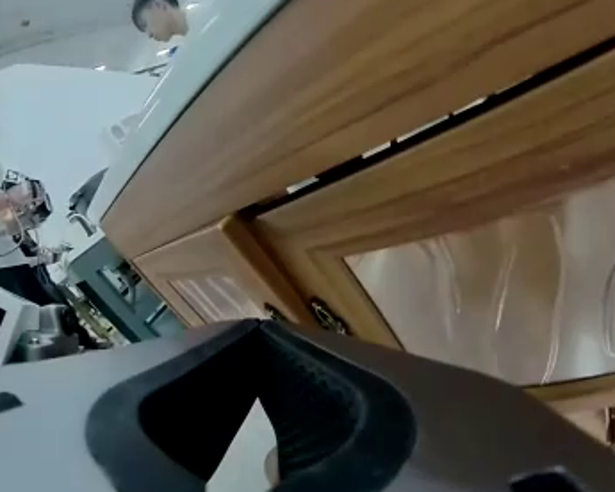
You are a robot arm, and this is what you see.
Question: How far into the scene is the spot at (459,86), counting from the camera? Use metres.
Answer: Maybe 0.081 m.

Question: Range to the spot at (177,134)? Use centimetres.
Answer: Approximately 14.7 cm.

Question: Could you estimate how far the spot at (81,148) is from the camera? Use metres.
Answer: Approximately 2.574 m.

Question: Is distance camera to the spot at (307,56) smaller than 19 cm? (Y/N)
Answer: Y

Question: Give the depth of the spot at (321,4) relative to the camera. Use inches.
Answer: Around 2.9 in.

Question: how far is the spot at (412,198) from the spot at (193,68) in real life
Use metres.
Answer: Estimated: 0.128 m.

